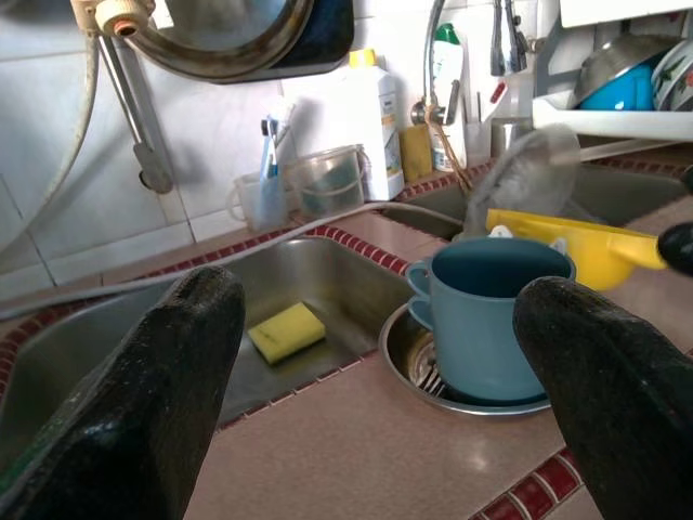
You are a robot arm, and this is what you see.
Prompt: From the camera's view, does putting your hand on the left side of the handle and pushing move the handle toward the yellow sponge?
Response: no

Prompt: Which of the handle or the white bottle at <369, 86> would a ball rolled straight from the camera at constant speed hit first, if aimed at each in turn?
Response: the handle

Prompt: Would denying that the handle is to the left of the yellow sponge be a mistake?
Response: no

